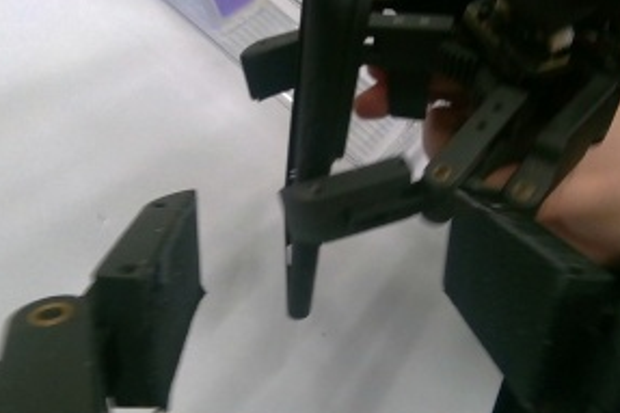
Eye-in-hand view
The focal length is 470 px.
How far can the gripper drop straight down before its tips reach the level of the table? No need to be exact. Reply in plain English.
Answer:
The drop is 15 centimeters.
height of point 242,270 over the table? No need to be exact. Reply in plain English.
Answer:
Its height is 0 centimeters.
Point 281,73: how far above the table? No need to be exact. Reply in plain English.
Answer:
Its height is 10 centimeters.
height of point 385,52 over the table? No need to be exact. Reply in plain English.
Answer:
It's 13 centimeters up.
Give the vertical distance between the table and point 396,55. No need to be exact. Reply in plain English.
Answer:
Its height is 14 centimeters.
